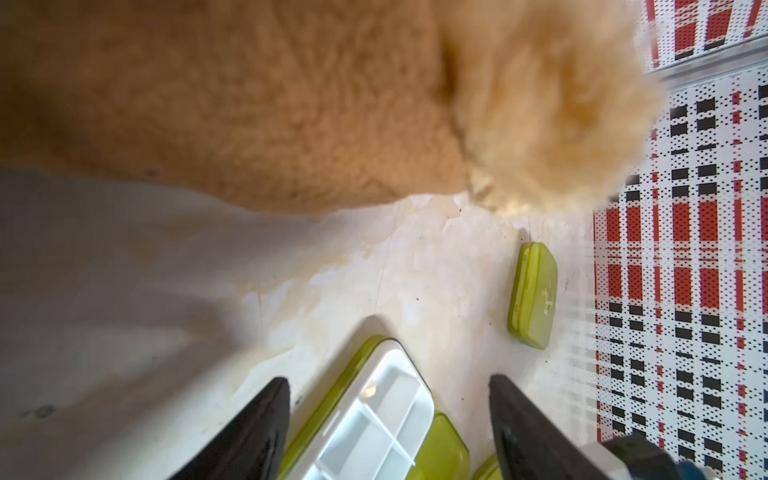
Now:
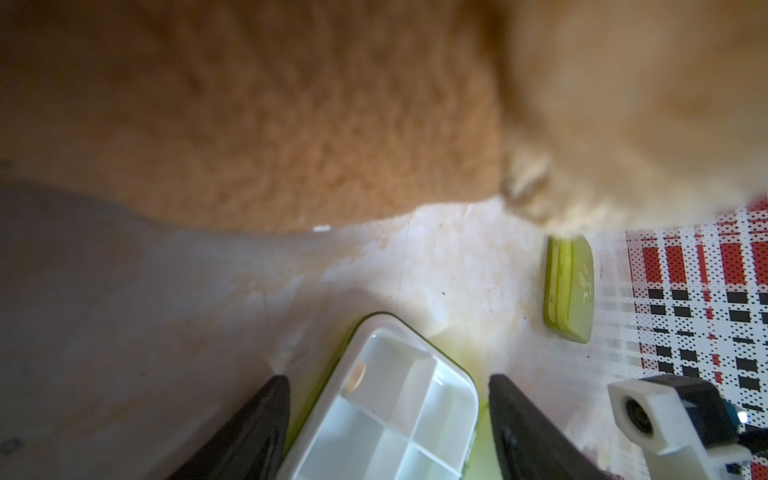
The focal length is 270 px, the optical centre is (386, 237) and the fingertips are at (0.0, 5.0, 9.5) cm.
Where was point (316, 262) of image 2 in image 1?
[306, 267]
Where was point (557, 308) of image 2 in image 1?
[520, 317]
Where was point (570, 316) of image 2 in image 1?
[531, 325]
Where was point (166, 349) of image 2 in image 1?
[175, 339]
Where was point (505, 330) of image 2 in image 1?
[471, 334]
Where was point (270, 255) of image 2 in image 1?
[266, 259]
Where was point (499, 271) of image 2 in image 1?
[470, 280]
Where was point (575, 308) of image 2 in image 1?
[536, 318]
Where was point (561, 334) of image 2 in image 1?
[522, 340]
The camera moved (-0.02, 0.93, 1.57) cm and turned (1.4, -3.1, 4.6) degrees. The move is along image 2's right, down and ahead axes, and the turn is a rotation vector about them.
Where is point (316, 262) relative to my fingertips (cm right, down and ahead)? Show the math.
In image 1: (306, 267)
Lens distortion: small
Without the rotation = (306, 267) rotated by (-1.4, 3.1, -4.6) degrees = (324, 279)
Disparity in y = 279 - 262 = 17 px
Pixels from centre = 279 - 237 = 42 px
Depth = (focal length · move down - pixels from centre · move ahead) / disparity = (270 · 0.93 - 42 · 1.57) / 17 = (251.1 - 65.94) / 17 = 185.16 / 17 = 10.9 cm
Right of the camera = (x - centre x) · depth / focal length = (316 - 386) · 10.9 / 270 = -2.8 cm
Down from the camera = (y - centre y) · depth / focal length = (262 - 237) · 10.9 / 270 = 1.0 cm
Offset = (right, down, depth) - fingertips = (-2.8, 1.0, 10.9) - (0.0, 5.0, 9.5) = (-2.8, -4.0, 1.4) cm
Is that point where the fingertips would close? no
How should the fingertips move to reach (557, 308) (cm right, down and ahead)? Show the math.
In image 1: (520, 317)
Lens distortion: small
Without the rotation = (520, 317) rotated by (-1.4, 3.1, -4.6) degrees = (546, 315)
Disparity in x = 546 - 557 = -11 px
Pixels from centre = 546 - 386 = 160 px
Depth = (focal length · move right - pixels from centre · move ahead) / disparity = (270 · (-0.02) - 160 · 1.57) / (-11) = (-5.4 - 251.2) / (-11) = -256.6 / (-11) = 23.3 cm
Right of the camera ≈ 14.8 cm
Down from the camera ≈ 5.8 cm
Offset = (right, down, depth) - fingertips = (14.8, 5.8, 23.3) - (0.0, 5.0, 9.5) = (14.8, 0.8, 13.8) cm
Is that point where the fingertips would close? no
